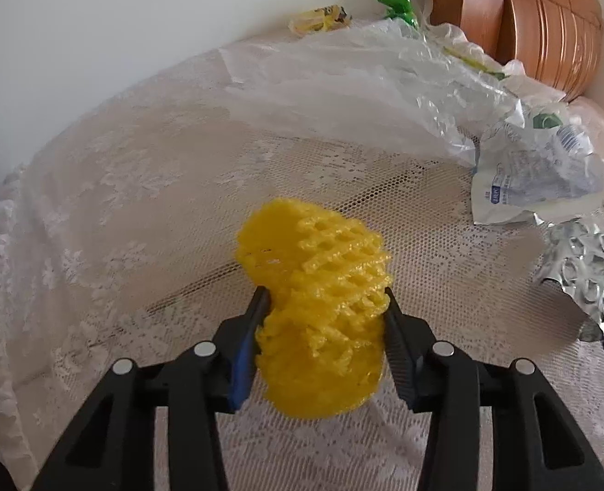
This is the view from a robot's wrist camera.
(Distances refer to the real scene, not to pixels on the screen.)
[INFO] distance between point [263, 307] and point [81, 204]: 0.203 m
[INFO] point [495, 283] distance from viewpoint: 0.142 m
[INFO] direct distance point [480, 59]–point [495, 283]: 0.291 m
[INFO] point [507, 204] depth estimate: 0.145 m
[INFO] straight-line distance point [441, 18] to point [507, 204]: 0.346 m
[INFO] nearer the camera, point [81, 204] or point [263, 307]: Point [263, 307]
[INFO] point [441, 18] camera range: 0.281 m
